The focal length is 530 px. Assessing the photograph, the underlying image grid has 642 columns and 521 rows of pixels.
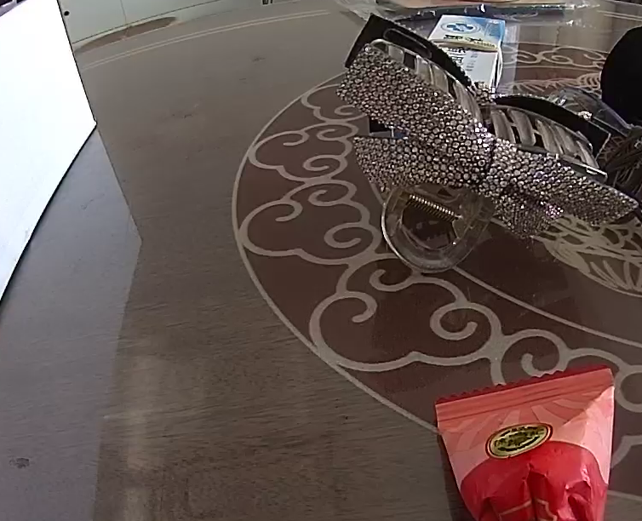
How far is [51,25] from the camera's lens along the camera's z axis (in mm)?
249

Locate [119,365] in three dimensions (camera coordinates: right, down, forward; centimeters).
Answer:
(-6.5, 3.0, 15.7)

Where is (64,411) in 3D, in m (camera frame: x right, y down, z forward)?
(-0.083, 0.042, 0.147)

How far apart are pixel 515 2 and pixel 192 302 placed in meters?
0.383

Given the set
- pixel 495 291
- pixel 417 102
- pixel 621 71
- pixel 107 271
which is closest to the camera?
pixel 417 102

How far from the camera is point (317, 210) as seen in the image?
20.0 cm

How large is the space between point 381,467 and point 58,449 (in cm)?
9.7

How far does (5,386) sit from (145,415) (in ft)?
0.214

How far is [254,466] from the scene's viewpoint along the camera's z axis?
0.408 feet

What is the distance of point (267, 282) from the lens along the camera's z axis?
0.174 m

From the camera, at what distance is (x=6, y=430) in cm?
14.5

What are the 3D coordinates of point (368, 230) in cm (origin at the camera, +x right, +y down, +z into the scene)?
(1.6, -1.1, 18.7)

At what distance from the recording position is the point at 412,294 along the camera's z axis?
6.33 inches

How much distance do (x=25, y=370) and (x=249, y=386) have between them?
0.290 ft

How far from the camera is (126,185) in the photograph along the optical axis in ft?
0.795

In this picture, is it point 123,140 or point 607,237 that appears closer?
point 607,237

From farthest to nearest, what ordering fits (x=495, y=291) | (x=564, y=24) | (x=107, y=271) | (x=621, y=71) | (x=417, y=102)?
(x=564, y=24) > (x=621, y=71) > (x=107, y=271) > (x=495, y=291) > (x=417, y=102)

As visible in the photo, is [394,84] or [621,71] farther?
[621,71]

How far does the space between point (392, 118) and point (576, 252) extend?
0.273ft

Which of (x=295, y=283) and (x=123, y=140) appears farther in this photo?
(x=123, y=140)

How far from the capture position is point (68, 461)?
0.133 meters

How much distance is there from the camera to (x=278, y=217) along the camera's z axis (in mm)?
201

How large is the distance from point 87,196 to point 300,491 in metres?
0.191
